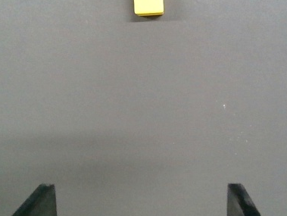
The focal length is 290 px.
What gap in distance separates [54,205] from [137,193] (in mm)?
473

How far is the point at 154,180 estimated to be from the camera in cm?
60.8

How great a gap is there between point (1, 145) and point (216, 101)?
17.45 inches

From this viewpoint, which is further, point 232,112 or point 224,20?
point 232,112

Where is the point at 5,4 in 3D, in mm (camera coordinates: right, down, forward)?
(-263, -198, 555)

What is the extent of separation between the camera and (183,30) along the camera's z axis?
542 mm

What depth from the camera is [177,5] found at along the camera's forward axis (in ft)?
1.75

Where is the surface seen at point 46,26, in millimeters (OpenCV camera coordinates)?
(-185, -155, 559)

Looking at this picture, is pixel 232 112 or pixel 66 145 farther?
pixel 66 145

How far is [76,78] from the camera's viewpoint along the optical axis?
575mm

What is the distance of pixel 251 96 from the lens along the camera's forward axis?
55.9 centimetres

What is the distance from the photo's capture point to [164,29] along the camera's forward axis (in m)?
0.54

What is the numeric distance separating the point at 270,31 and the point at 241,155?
0.25m

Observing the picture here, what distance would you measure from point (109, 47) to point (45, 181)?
31.0 cm

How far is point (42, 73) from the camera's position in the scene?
1.896 feet

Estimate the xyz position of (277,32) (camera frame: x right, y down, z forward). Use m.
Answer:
(0.251, -0.141, 0.531)

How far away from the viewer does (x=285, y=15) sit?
0.52 m

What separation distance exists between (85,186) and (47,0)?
1.236ft

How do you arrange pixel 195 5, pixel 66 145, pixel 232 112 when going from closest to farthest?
pixel 195 5
pixel 232 112
pixel 66 145

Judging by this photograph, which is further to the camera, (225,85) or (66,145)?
(66,145)

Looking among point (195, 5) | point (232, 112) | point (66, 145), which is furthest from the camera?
point (66, 145)

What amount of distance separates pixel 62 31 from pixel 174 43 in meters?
0.21

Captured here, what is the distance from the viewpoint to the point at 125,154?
60.1cm
